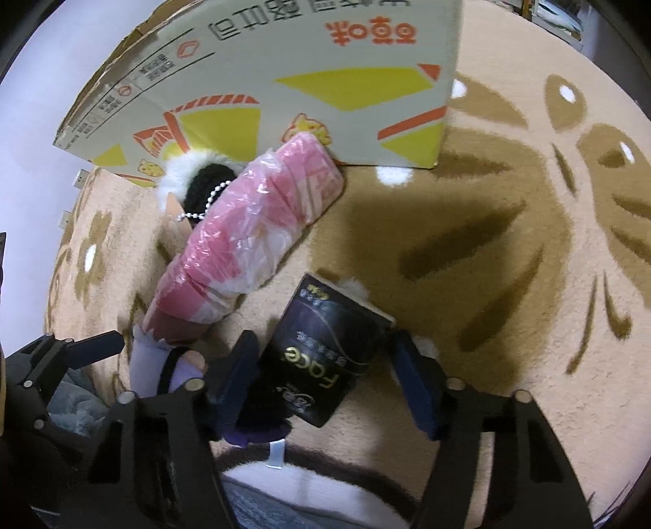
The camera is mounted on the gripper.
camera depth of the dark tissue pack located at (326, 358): 10.5 cm
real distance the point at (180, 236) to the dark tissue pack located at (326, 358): 10.2 cm
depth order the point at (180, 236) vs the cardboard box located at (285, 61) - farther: the point at (180, 236)
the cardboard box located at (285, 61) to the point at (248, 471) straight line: 21.9 cm
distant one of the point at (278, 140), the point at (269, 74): the point at (278, 140)
